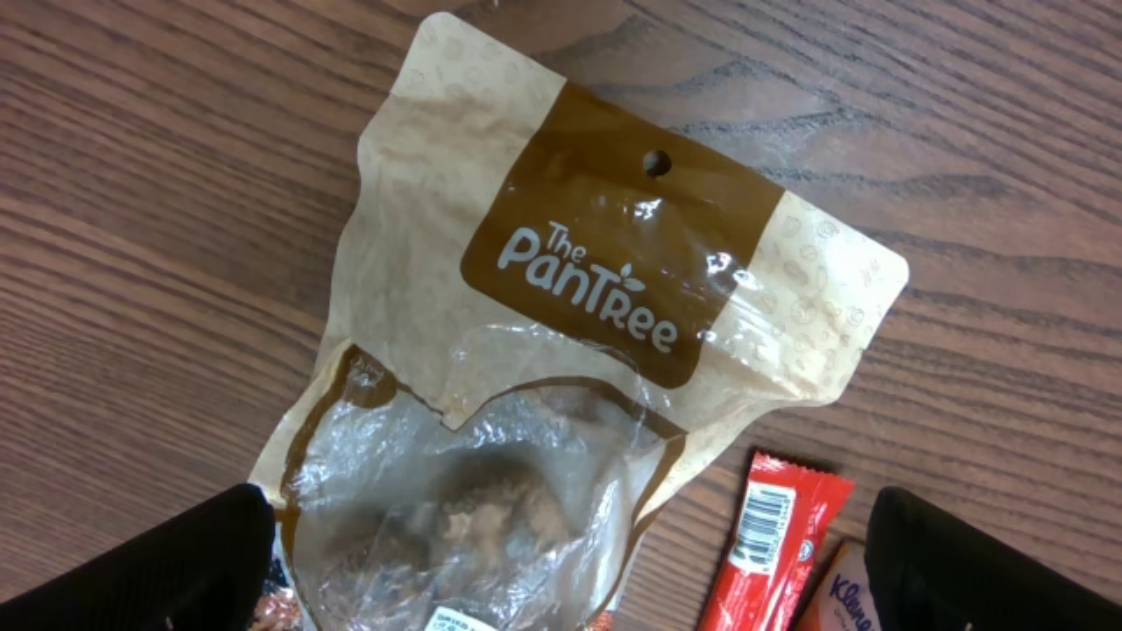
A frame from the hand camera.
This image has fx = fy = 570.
<question>Would turning the camera right swing it away from or toward the printed barcode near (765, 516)?
[A] toward [B] away from</question>
<answer>A</answer>
<question>Would cropping away the left half of this picture keep the printed barcode in view?
[A] no [B] yes</question>
<answer>B</answer>
